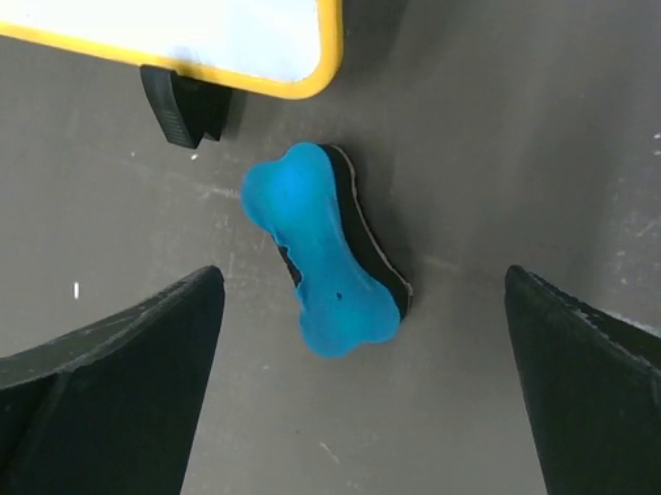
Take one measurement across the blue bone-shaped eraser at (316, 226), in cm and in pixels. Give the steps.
Actual size ≈ 7.2 cm
Edge pixels: (283, 154), (371, 343)
Size in the image = sqrt((371 - 283)^2 + (343 - 154)^2) = 208 px
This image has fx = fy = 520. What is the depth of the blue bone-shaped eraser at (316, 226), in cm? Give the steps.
Distance = focal length * actual size / size in the image = 520 * 7.2 / 208 = 18.0 cm
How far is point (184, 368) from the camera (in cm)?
11.2
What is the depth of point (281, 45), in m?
0.158
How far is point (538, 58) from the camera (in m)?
0.171
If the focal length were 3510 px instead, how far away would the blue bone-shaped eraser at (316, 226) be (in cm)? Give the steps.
Distance = focal length * actual size / size in the image = 3510 * 7.2 / 208 = 121.5 cm
